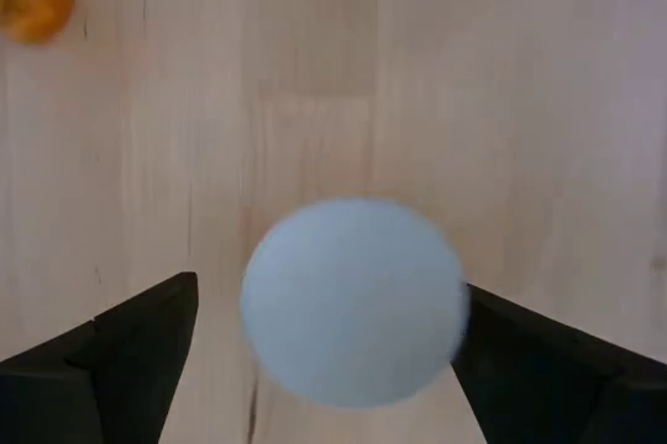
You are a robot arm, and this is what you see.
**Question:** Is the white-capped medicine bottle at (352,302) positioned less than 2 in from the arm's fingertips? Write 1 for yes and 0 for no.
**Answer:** 1

